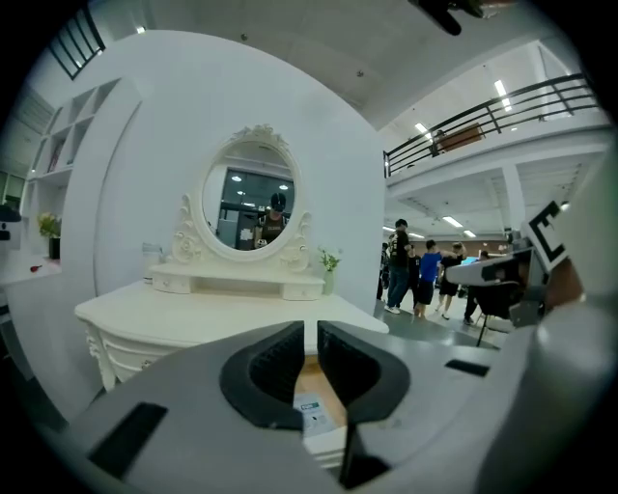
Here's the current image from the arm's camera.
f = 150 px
Is it pixel (x=404, y=192) or pixel (x=357, y=123) that's closer to the camera? That would be pixel (x=357, y=123).
Is it pixel (x=296, y=189) or pixel (x=343, y=142) that's closer to the camera? That would be pixel (x=296, y=189).
Is it pixel (x=201, y=304) or pixel (x=235, y=258) that's closer to the camera? That would be pixel (x=201, y=304).
Looking at this photo, what's the depth of pixel (x=313, y=336)? Roughly is fine. Its depth is about 342 millimeters.
Pixel (x=357, y=123) is how far from pixel (x=404, y=192)? Roughly is fine. About 2419 millimeters.
